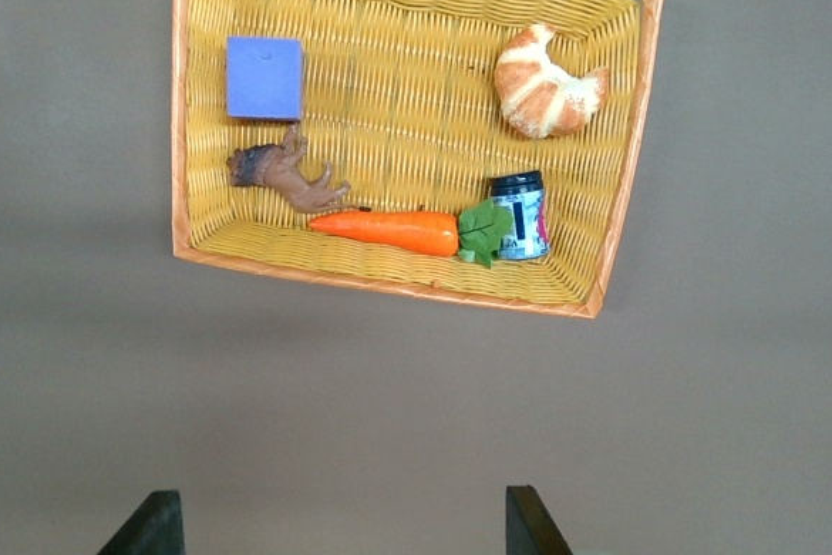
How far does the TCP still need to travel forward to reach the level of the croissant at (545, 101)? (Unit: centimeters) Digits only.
33.2

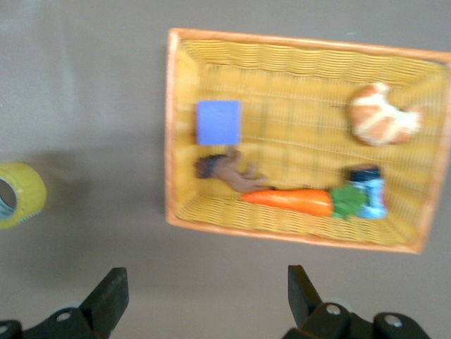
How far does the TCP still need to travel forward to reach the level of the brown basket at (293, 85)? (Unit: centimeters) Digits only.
28.9

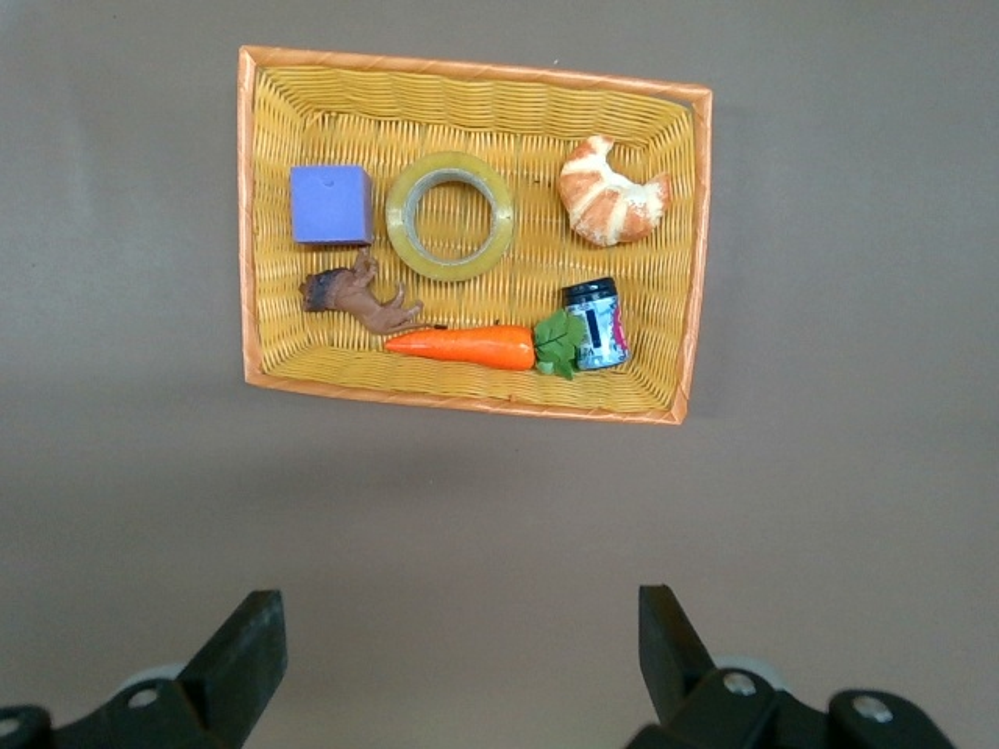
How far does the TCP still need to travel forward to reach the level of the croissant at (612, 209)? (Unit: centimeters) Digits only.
37.9

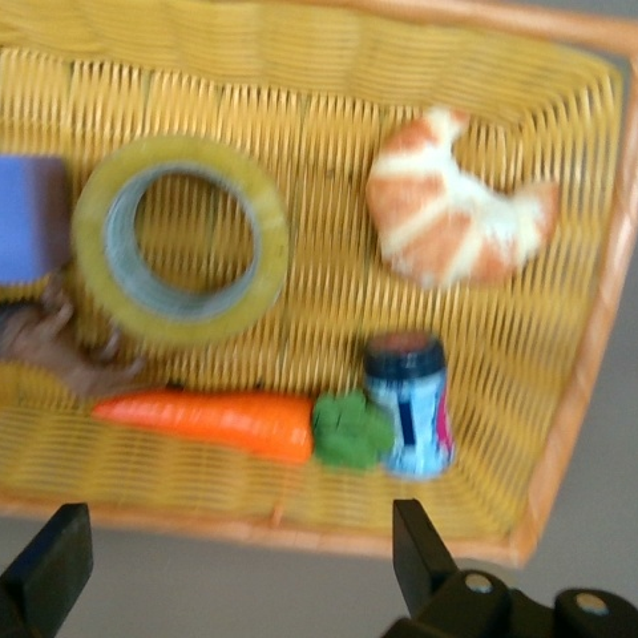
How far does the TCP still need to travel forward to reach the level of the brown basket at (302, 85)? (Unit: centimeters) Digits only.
13.5

